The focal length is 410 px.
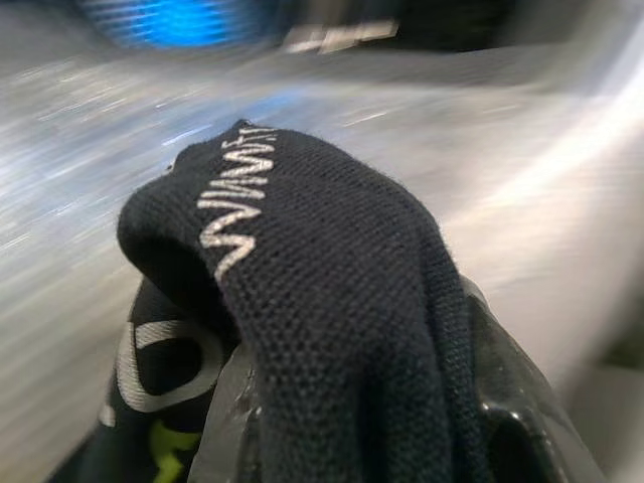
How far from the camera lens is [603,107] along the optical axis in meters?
0.247

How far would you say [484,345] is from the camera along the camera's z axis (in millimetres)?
66

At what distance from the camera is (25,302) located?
127mm

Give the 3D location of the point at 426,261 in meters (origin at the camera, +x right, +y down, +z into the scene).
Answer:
(0.016, 0.003, 0.066)

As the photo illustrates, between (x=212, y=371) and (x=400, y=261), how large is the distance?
0.179ft

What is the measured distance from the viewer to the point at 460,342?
0.202ft

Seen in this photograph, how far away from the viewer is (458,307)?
6.4 cm

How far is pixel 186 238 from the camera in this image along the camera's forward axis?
61 mm

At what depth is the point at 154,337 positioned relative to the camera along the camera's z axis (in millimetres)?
91

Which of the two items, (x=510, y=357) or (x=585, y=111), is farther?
(x=585, y=111)

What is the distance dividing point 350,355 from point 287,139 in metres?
0.045

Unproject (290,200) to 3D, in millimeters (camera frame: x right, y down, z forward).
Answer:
(-6, -6, 63)

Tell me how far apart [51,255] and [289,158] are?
0.101 m

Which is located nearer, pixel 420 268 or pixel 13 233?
pixel 420 268

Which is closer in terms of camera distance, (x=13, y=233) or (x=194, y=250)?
(x=194, y=250)

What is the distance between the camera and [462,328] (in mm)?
63

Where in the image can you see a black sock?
(333, 331)

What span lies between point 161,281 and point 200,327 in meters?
0.018
